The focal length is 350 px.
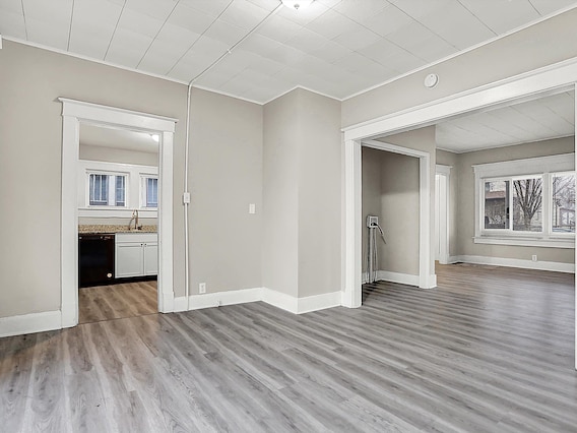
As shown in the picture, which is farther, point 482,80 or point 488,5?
point 482,80

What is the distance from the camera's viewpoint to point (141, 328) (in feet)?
11.3

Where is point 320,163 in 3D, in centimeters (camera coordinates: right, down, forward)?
(39, -65, 428)

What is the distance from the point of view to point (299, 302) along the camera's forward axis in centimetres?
405

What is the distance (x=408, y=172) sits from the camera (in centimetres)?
584

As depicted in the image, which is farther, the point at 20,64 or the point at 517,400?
the point at 20,64

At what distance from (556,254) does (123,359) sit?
320 inches

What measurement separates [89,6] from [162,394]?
9.25 ft

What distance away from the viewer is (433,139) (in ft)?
18.6

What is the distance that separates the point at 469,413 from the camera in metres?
1.95

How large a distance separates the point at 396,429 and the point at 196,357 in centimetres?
159

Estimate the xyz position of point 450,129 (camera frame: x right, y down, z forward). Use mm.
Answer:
(3001, -1608, 6462)

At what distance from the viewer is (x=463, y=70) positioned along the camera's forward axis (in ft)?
10.5

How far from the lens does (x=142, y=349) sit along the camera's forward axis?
2.91m

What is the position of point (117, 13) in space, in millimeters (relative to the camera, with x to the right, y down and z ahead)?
(-1336, -1582, 2754)

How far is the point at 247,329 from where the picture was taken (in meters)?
3.44

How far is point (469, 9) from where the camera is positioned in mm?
2596

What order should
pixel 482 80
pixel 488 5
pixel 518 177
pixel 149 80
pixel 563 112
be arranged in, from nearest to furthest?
pixel 488 5, pixel 482 80, pixel 149 80, pixel 563 112, pixel 518 177

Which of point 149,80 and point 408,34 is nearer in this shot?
point 408,34

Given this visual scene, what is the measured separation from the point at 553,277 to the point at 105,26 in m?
7.73

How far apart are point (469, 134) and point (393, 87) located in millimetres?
3850

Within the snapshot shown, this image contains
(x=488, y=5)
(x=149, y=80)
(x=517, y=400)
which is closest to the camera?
(x=517, y=400)

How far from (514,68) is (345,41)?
4.61 ft
